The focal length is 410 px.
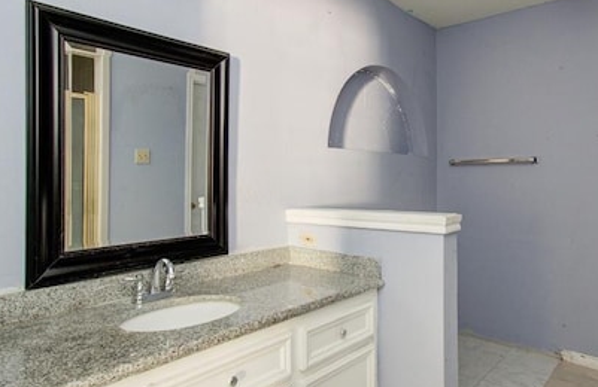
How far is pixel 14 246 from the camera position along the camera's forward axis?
1.30 m

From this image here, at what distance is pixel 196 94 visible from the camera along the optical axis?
167 centimetres

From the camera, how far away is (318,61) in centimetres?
217

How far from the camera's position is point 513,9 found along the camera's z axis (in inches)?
106

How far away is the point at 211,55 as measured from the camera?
1.68 m

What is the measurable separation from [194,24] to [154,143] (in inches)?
20.4

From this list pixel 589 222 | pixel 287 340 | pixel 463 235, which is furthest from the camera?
pixel 463 235

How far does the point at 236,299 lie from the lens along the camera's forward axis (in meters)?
1.49

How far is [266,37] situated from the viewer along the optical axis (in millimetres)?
1913

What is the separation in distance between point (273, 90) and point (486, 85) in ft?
5.96

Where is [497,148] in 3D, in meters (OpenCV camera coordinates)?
(1.47, -0.34, 2.85)

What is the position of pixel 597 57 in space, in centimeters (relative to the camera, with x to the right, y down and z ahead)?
(191, -88, 237)

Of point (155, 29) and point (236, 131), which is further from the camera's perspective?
point (236, 131)

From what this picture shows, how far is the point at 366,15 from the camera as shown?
8.14ft

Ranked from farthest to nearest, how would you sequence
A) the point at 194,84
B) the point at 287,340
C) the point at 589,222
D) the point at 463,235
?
the point at 463,235 > the point at 589,222 > the point at 194,84 > the point at 287,340

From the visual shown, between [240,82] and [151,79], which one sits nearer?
[151,79]

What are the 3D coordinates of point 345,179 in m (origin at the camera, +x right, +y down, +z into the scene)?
(0.28, -0.09, 2.38)

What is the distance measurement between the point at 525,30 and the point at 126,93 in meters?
2.63

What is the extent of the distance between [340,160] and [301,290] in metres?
0.98

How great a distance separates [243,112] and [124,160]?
1.83 ft

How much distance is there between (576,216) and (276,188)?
6.56 feet

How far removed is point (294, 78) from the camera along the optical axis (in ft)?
6.74

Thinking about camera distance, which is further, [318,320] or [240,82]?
[240,82]
